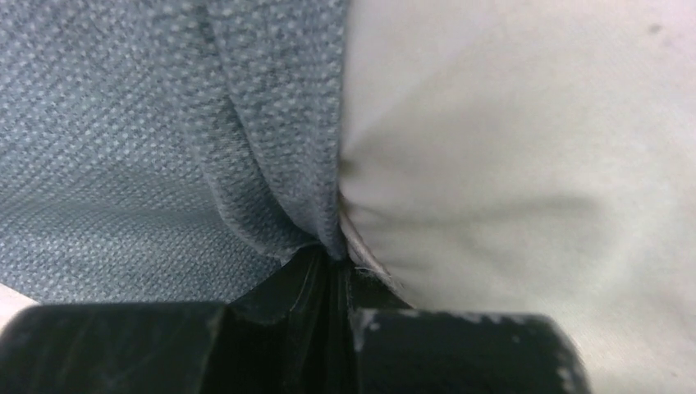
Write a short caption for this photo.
Gripper at blue-grey and cream fabric
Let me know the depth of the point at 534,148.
3.8 in.
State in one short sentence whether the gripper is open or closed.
The gripper looks closed or nearly closed, with its dark fingers close together.
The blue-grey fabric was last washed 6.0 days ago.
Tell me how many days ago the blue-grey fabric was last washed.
It was last washed 6.0 days ago.
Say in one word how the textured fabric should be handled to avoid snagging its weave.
Gently
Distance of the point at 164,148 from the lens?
3.8 in.
